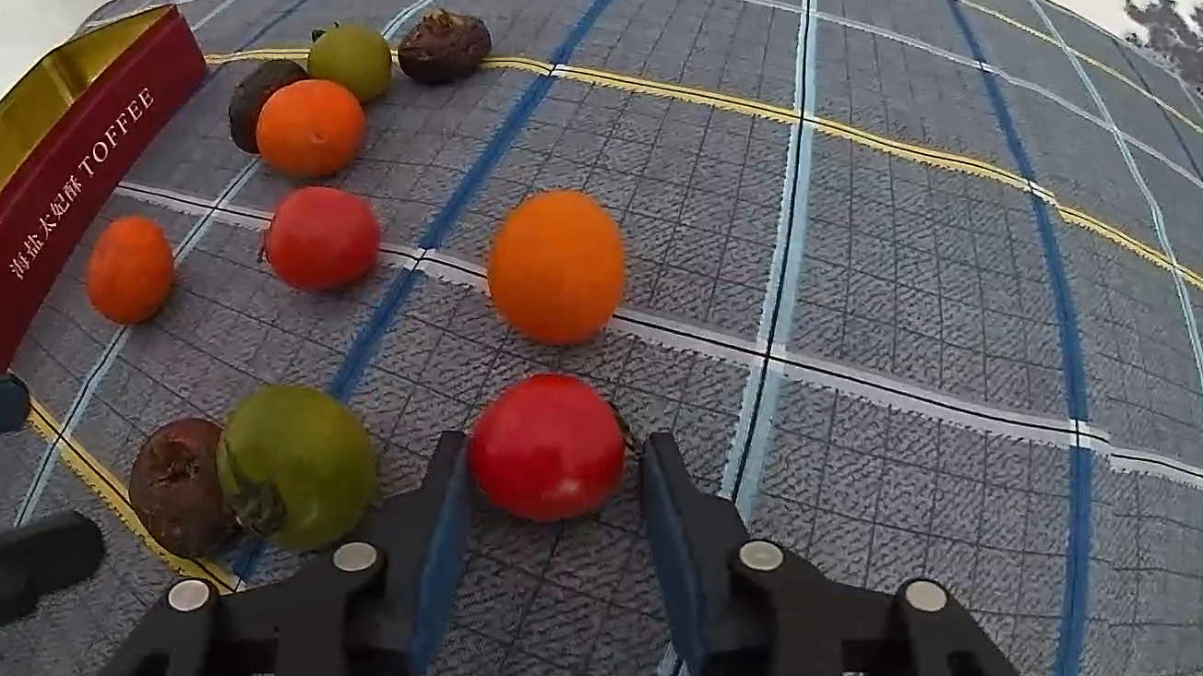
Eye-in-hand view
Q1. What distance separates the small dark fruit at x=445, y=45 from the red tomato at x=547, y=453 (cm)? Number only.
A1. 17.6

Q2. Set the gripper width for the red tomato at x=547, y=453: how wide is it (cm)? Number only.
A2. 3.1

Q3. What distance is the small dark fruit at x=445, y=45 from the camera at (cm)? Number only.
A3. 21.2

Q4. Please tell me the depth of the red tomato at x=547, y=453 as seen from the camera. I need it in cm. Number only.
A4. 10.7

